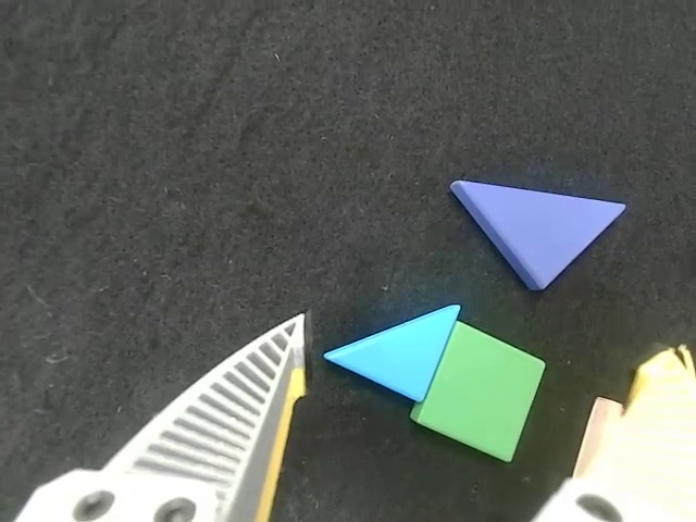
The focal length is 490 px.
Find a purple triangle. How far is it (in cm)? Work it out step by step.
Pixel: (538, 223)
Endpoints: (525, 285), (538, 192)
Apparent size = sqrt((538 - 525)^2 + (285 - 192)^2) = 94 px
Real size: about 3.2 cm
Depth = focal length * real size / apparent size = 490 * 3.2 / 94 = 16.7 cm
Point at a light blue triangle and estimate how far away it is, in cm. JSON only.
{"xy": [397, 352], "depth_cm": 15.3}
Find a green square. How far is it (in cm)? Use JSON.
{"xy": [479, 392], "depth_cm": 15.7}
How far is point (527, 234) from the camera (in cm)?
16.8
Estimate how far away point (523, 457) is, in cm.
16.8
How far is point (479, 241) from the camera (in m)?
0.172
